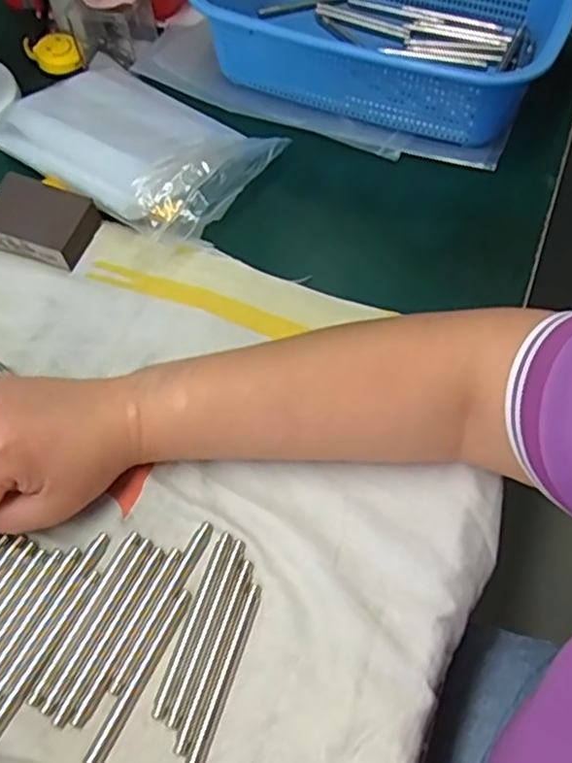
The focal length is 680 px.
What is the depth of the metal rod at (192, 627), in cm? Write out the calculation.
Opposite edges: (228, 535), (158, 716)
Actual span ≈ 9.9 cm
Apparent span = √((228 - 158)² + (716 - 535)²) = 194 px
Distance from the camera = focal length × actual span / apparent span = 680 × 9.9 / 194 = 34.7 cm
